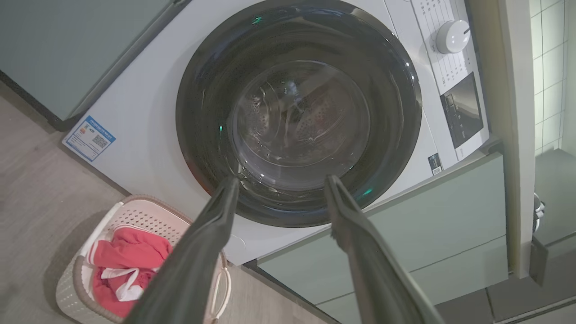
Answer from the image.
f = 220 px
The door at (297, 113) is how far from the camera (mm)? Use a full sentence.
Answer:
Looking through the camera, the door at (297, 113) is about 484 mm away.
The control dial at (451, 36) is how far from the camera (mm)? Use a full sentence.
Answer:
Looking through the camera, the control dial at (451, 36) is about 387 mm away.
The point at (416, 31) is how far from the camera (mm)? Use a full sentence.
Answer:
Looking through the camera, the point at (416, 31) is about 393 mm away.
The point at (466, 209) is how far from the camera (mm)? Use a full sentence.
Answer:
Looking through the camera, the point at (466, 209) is about 641 mm away.
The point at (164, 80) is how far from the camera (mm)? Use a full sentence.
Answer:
Looking through the camera, the point at (164, 80) is about 416 mm away.
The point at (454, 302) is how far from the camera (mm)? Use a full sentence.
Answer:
Looking through the camera, the point at (454, 302) is about 979 mm away.
